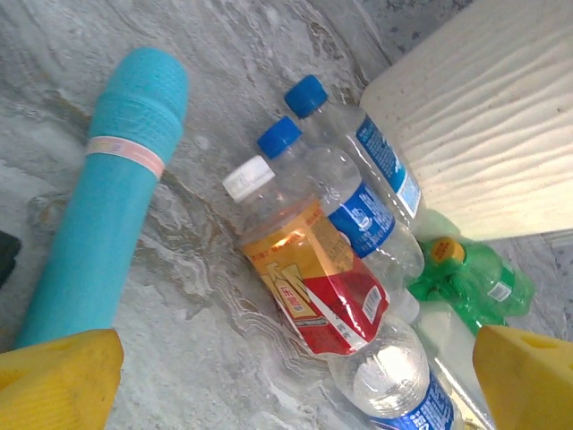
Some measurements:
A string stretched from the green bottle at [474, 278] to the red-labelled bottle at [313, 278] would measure 20.6 cm.
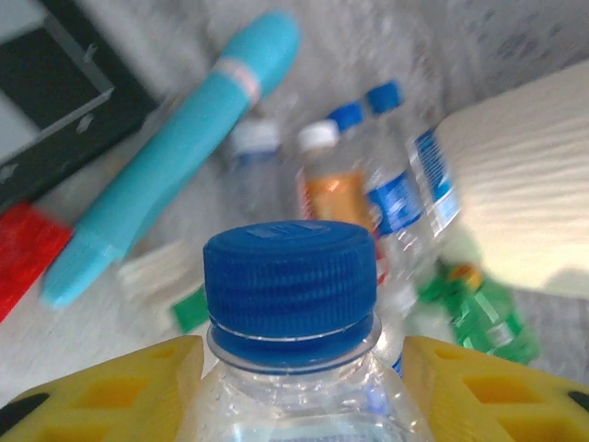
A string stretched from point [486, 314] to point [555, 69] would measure 37.3 cm.
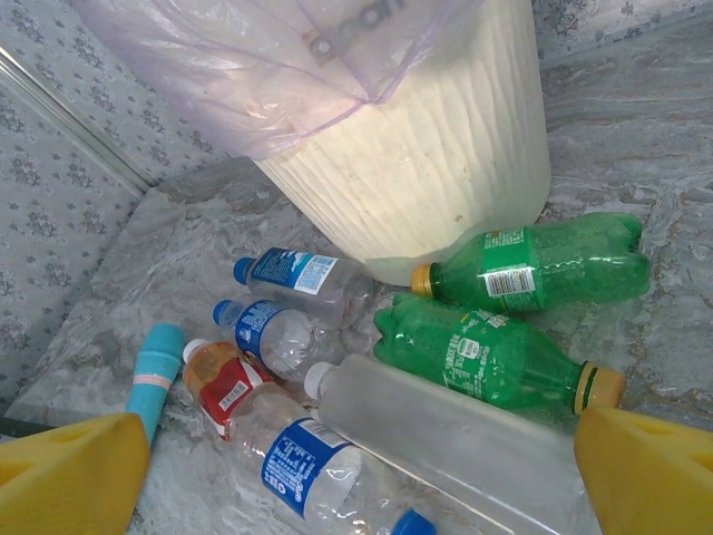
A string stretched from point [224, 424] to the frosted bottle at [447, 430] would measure 17.4 cm.
